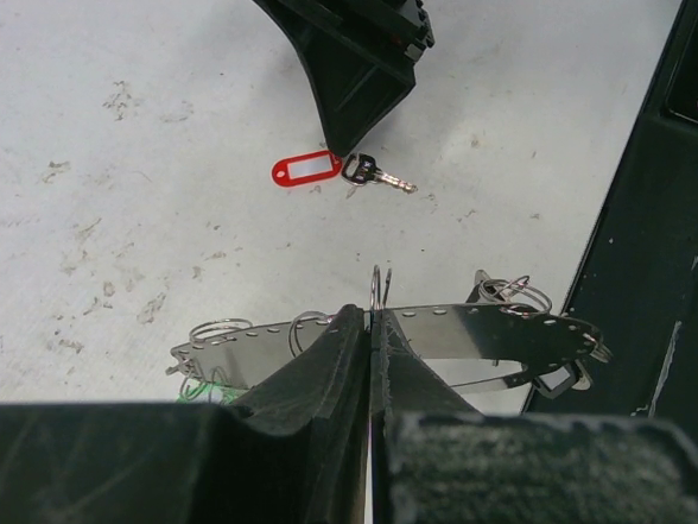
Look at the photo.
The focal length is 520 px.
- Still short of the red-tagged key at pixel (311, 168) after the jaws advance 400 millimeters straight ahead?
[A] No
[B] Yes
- A
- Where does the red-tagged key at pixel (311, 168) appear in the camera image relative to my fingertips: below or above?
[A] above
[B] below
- A
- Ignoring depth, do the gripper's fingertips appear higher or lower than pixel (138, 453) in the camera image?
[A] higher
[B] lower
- A
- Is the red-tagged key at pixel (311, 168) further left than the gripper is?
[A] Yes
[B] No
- A
